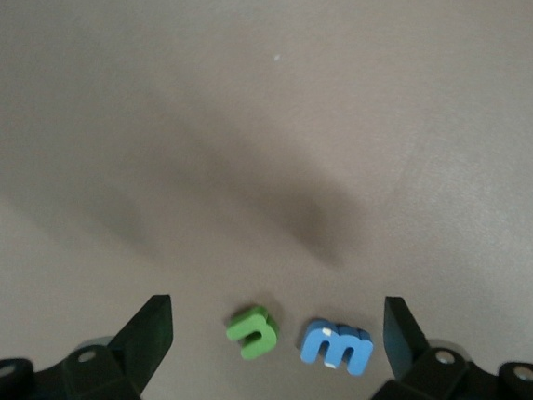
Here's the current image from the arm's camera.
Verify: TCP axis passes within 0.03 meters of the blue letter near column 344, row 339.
nope
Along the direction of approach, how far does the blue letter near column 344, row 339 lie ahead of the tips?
0.027 meters
